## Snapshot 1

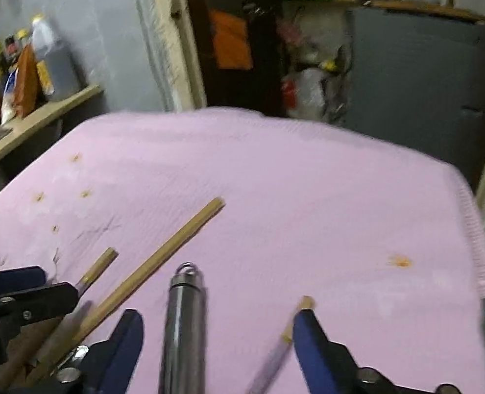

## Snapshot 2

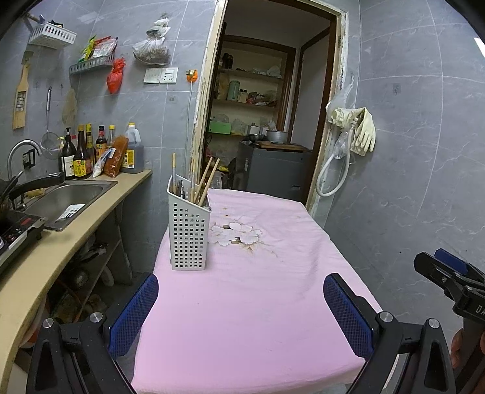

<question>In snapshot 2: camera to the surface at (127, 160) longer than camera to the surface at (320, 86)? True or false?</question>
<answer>False.</answer>
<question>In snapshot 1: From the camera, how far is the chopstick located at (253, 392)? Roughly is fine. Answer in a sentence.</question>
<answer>The chopstick located at (253, 392) appears at a camera distance of 11 centimetres.</answer>
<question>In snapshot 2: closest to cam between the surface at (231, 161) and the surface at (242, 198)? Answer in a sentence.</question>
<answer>From the camera's viewpoint, the closer of the surface at (231, 161) and the surface at (242, 198) is the surface at (242, 198).</answer>
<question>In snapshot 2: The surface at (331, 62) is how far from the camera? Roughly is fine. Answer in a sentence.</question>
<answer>The surface at (331, 62) appears at a camera distance of 92 centimetres.</answer>
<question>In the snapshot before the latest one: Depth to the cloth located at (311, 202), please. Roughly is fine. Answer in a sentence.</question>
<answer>The cloth located at (311, 202) has a depth from the camera of 21 centimetres.</answer>
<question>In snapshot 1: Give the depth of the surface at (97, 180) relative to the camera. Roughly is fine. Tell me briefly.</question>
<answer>The depth of the surface at (97, 180) is 27 centimetres.</answer>
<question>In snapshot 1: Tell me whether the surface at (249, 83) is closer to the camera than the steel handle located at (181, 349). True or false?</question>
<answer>False.</answer>
